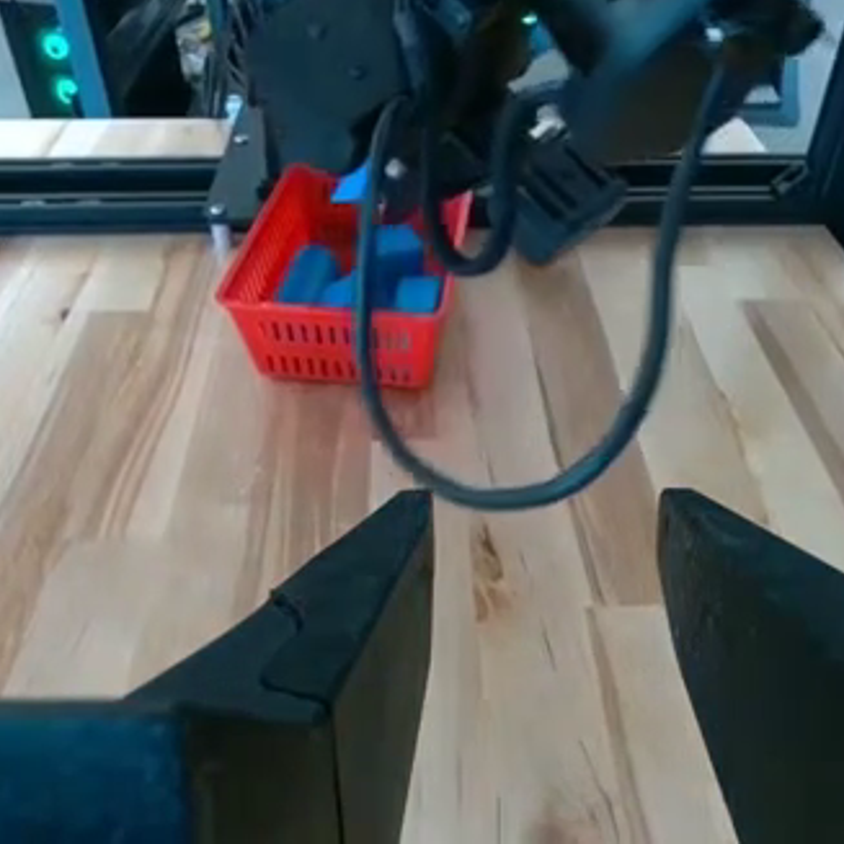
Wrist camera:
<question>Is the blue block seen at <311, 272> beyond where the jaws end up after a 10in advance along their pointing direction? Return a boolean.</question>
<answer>True</answer>
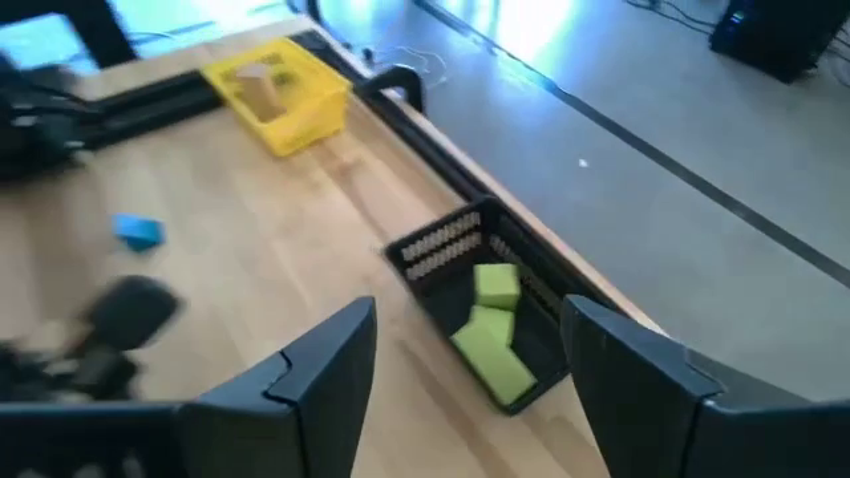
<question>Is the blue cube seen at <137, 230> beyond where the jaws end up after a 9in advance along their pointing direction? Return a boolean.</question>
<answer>True</answer>
